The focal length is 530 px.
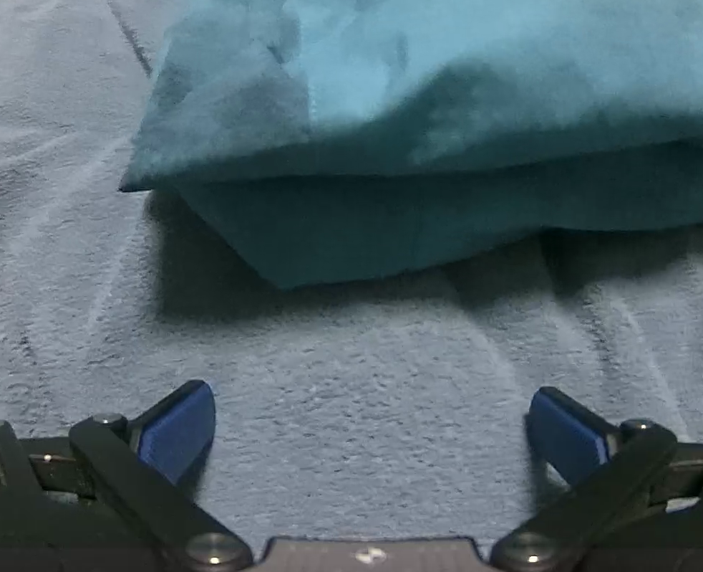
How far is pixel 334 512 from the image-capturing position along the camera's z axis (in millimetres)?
136

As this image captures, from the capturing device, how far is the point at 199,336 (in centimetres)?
16.6

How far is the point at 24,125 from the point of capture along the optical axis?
0.726ft

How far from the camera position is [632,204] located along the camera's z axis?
0.546ft

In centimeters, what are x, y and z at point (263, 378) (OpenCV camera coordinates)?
(-2.7, 2.8, 16.0)

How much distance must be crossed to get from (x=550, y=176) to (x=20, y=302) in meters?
0.183

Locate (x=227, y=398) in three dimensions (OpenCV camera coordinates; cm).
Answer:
(-3.7, 3.4, 15.6)

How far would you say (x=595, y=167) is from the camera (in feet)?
0.520

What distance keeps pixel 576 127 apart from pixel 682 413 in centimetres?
10.9

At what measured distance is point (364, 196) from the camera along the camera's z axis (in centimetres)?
15.9

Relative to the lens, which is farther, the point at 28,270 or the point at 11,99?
the point at 11,99

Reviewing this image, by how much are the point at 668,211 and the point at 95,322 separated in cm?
20.5

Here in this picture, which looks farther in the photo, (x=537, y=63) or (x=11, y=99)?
(x=11, y=99)

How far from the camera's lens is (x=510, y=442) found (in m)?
0.154

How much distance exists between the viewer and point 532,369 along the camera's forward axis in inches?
6.66

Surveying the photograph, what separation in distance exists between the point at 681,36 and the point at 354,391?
15.9 cm
